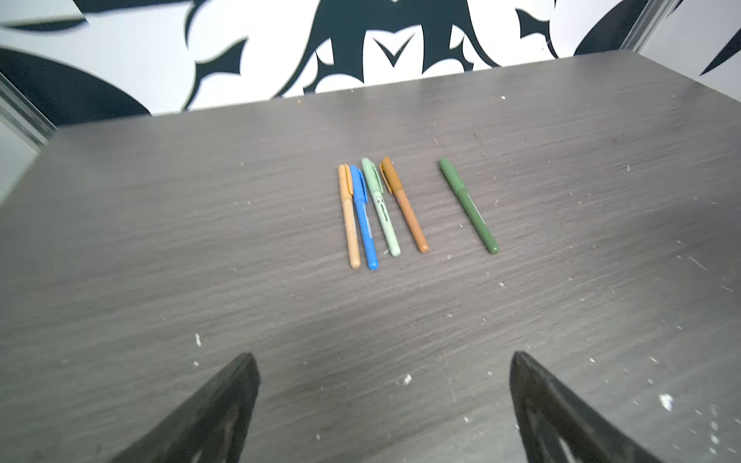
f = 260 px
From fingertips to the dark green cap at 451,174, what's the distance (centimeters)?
27.3

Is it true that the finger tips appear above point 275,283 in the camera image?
no

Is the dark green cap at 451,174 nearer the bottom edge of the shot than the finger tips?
no

